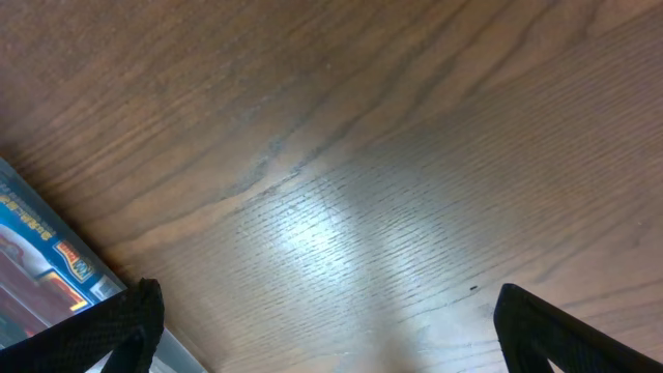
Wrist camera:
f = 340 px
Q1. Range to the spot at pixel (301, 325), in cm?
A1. 30.4

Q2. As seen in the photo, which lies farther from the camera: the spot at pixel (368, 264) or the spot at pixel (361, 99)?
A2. spot at pixel (368, 264)

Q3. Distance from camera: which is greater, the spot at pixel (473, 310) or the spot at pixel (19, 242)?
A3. spot at pixel (473, 310)

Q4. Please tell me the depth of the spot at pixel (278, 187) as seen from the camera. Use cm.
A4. 24.4

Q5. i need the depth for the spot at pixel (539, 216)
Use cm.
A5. 25.6

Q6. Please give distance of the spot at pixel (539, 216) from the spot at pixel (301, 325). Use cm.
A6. 21.8

